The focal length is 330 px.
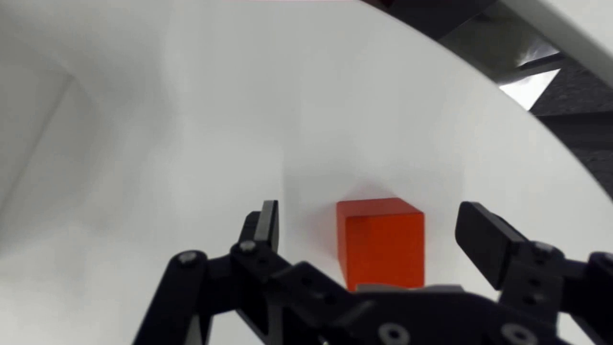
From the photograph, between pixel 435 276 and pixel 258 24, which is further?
pixel 435 276

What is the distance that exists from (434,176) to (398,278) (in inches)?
3.42

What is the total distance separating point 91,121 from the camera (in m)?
0.243

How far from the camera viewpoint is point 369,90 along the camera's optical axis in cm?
24.1

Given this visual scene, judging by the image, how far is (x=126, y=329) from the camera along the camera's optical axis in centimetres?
26.2

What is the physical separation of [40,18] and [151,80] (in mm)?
87

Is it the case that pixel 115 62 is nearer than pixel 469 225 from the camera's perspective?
No

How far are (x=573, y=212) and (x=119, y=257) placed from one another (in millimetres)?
355

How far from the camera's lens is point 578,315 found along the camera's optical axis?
0.109 m

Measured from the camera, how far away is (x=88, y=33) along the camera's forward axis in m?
0.235

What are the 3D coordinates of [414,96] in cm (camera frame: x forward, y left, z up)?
(24.2, -8.3, 5.6)

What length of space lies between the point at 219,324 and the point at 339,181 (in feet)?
0.493

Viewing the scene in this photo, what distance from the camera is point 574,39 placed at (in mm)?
225

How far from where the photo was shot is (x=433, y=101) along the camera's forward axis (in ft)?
0.796

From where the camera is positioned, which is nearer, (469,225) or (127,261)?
(469,225)

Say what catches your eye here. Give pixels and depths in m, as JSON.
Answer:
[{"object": "cube", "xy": [385, 249], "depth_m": 0.205}]

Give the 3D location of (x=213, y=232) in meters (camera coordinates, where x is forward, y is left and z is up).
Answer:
(0.254, 0.068, -0.047)

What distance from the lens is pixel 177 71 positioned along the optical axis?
0.239 m
